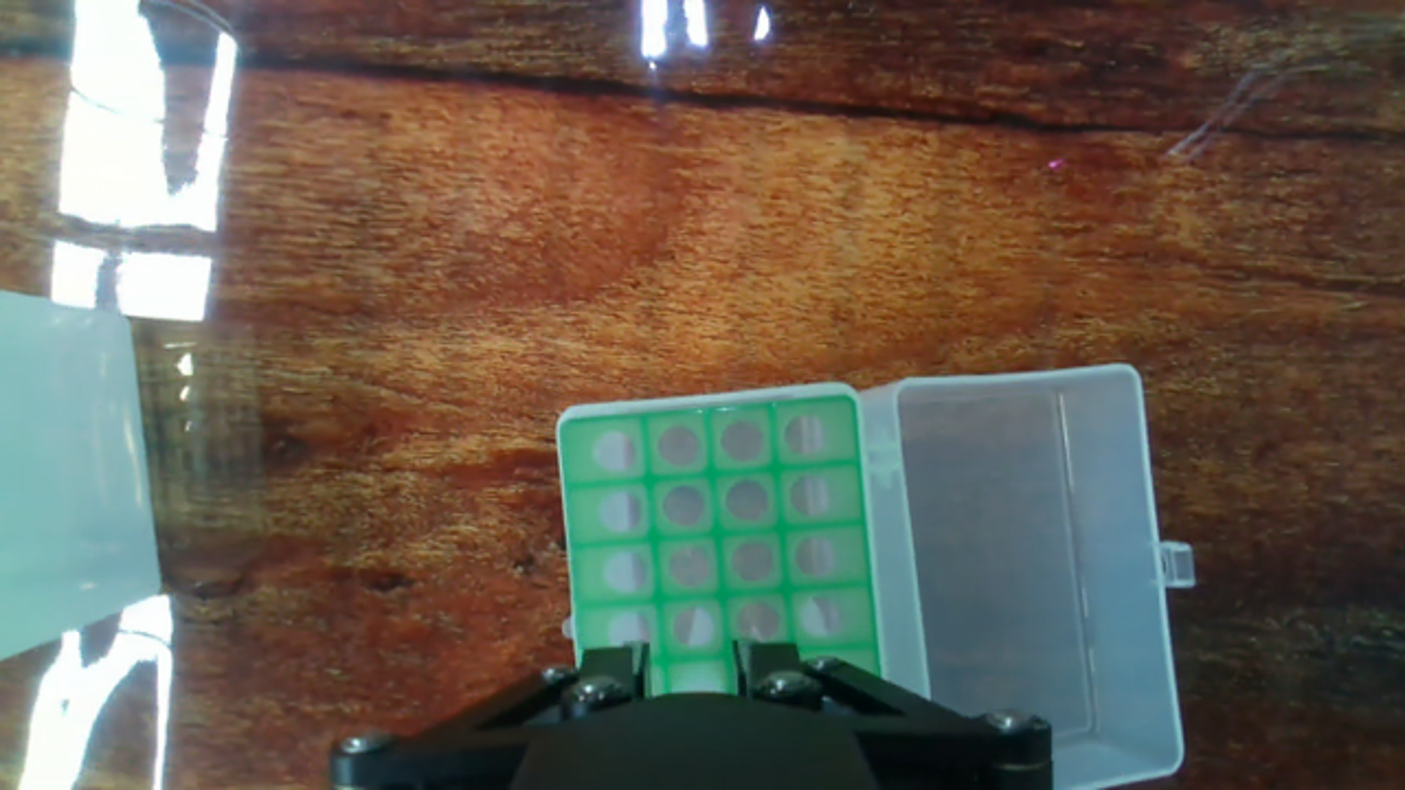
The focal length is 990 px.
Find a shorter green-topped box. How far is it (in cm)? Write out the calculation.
Pixel: (714, 490)
Endpoints: (569, 554), (869, 529)
Span in the image = √((869 − 569)² + (554 − 529)²) = 301 px
Real span ≈ 8.4 cm
Depth = focal length × real span ÷ span in the image = 990 × 8.4 ÷ 301 = 27.6 cm
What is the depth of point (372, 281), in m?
0.41
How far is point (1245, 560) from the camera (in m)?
0.41
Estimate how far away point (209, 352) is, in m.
0.41
